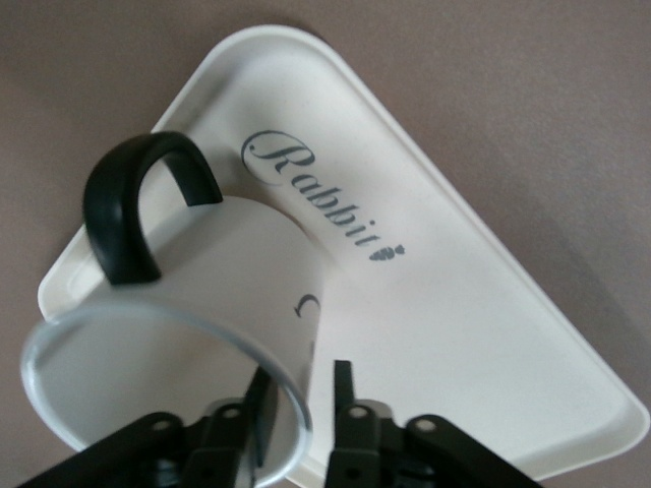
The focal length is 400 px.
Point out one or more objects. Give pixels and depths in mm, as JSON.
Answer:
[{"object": "cup", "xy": [218, 305], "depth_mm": 114}]

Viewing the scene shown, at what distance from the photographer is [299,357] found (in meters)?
0.129

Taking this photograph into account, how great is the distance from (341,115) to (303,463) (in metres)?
0.252

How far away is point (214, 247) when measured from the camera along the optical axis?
0.135m

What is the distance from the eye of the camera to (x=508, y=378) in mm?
223

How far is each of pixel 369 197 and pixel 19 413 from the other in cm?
31.4

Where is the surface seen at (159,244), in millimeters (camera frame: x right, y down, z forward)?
(-59, -1, 136)

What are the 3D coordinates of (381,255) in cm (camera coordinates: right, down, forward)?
(2.5, 0.4, 18.8)

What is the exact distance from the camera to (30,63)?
0.526 ft

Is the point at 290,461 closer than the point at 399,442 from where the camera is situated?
No

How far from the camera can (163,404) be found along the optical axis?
16.6 centimetres

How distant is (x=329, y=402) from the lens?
25.0cm

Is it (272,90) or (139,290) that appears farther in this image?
(272,90)

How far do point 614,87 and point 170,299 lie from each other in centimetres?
16.9

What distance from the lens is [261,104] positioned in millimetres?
155

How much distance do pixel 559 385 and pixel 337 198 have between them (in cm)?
16.8

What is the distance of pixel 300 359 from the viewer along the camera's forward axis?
0.129 meters

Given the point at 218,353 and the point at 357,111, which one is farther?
the point at 218,353
